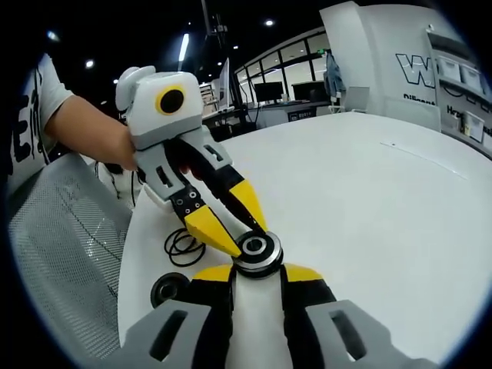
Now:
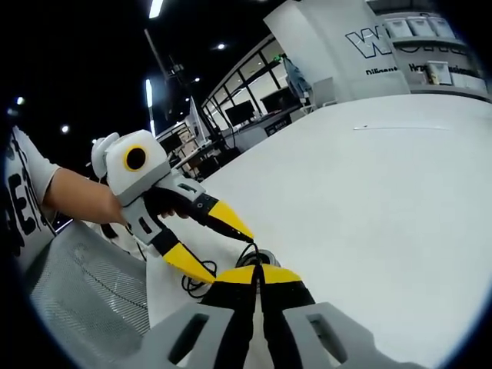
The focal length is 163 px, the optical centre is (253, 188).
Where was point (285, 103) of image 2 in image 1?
[315, 96]
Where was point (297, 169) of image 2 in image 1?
[318, 160]
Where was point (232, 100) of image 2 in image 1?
[264, 77]
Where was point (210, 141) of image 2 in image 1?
[233, 108]
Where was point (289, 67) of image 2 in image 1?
[330, 63]
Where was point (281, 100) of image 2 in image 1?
[312, 92]
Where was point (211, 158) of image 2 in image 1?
[226, 126]
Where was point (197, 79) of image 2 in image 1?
[235, 47]
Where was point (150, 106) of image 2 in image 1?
[180, 60]
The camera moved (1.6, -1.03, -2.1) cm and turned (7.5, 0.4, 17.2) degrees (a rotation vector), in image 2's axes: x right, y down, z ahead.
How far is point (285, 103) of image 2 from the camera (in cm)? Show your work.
Same point in image 1: (315, 96)
Lens distortion: too large to triangulate
Estimated depth ~ 223.0 cm
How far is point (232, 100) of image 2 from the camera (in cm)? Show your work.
Same point in image 1: (264, 77)
Lens distortion: too large to triangulate
Estimated depth ~ 412.3 cm
